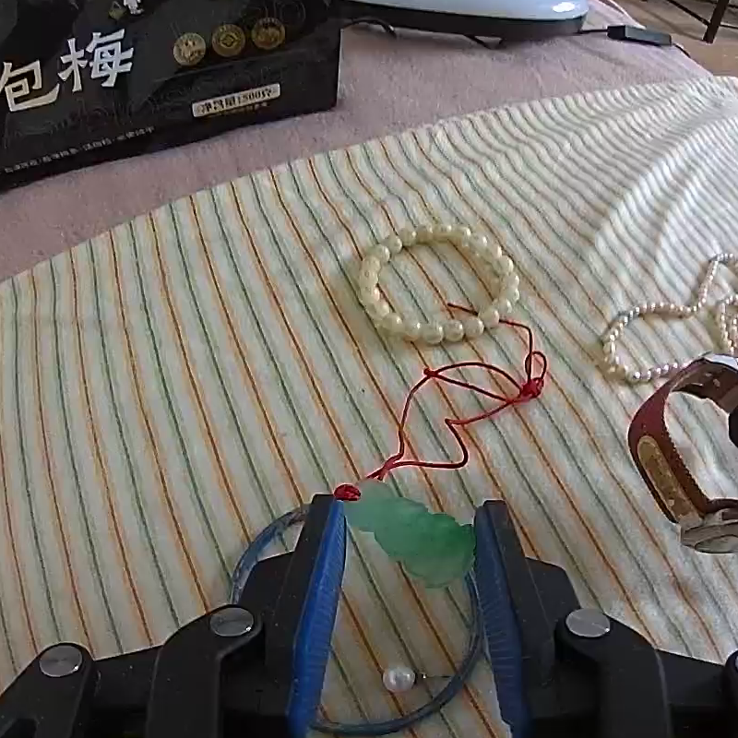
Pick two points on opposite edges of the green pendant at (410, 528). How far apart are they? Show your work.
Actual span ≈ 1.3 cm
Edges: (396, 559), (422, 505)
Span in the image = √((422 - 396)² + (559 - 505)²) = 60 px
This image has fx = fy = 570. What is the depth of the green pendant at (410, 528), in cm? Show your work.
Distance = focal length × actual span / span in the image = 570 × 1.3 / 60 = 12.3 cm
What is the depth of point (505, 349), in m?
0.203
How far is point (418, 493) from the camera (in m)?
0.169
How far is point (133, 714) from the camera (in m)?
0.061
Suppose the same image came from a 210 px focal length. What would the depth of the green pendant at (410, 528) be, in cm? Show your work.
Distance = focal length × actual span / span in the image = 210 × 1.3 / 60 = 4.5 cm
